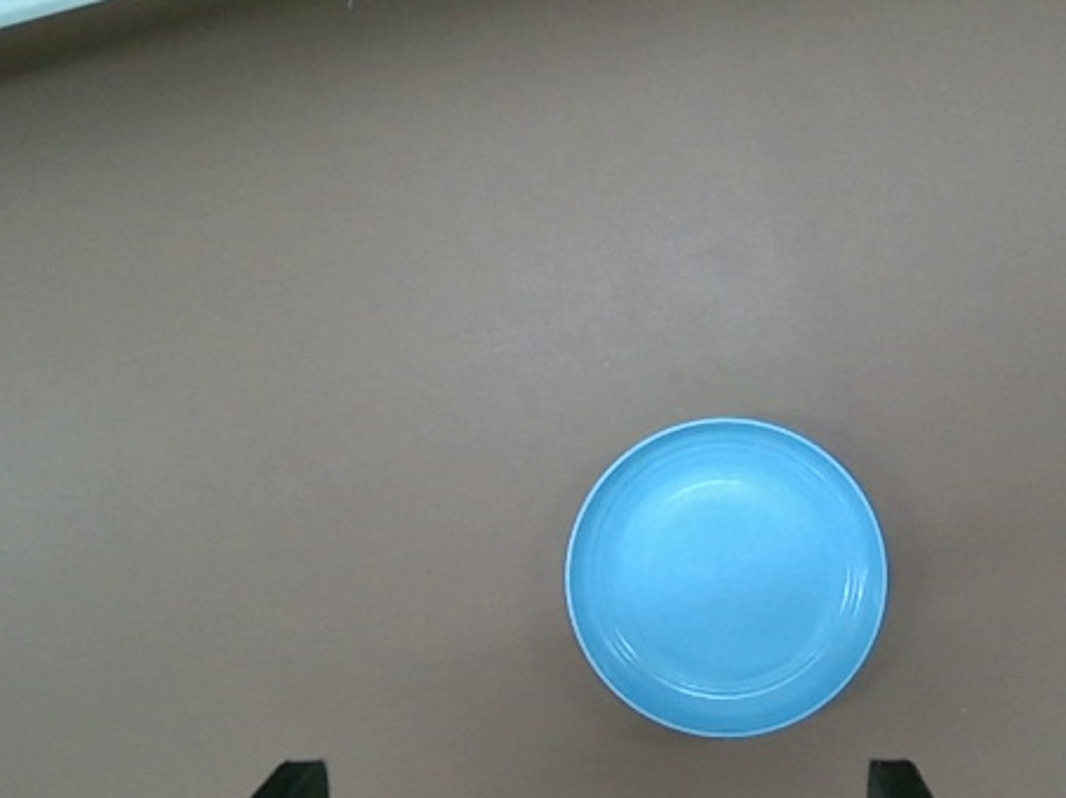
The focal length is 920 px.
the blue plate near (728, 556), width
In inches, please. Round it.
8 in

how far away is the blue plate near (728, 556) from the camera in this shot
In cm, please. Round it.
58 cm

